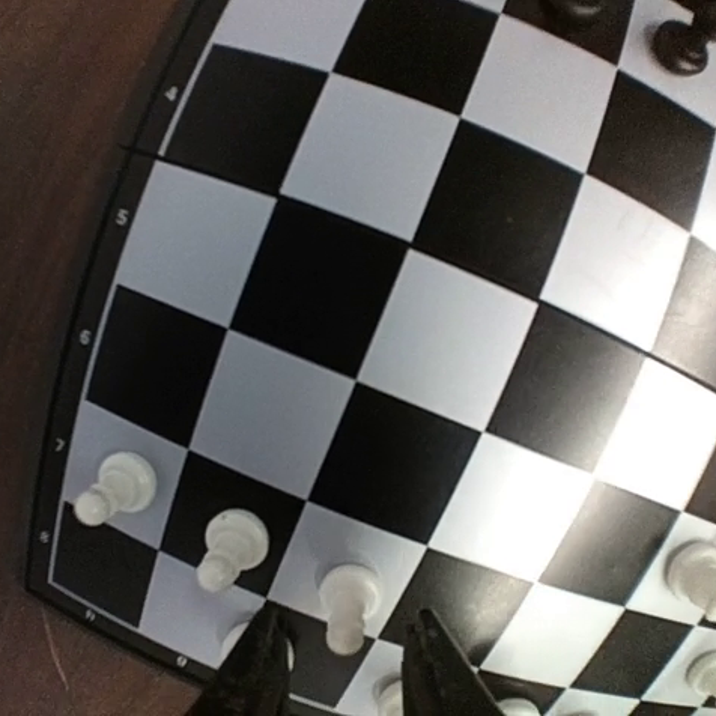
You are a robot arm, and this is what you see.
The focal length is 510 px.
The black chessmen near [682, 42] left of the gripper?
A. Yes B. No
B.
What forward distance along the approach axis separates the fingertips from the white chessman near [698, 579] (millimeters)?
8 millimeters.
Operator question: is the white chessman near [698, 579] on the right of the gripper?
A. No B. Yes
B.
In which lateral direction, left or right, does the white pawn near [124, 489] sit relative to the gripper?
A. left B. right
A.
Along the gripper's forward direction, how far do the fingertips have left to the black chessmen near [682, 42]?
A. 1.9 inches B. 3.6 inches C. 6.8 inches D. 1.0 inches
A.
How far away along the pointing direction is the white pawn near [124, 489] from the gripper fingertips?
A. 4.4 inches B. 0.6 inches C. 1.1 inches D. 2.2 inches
C.
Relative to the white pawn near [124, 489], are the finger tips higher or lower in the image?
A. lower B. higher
A.
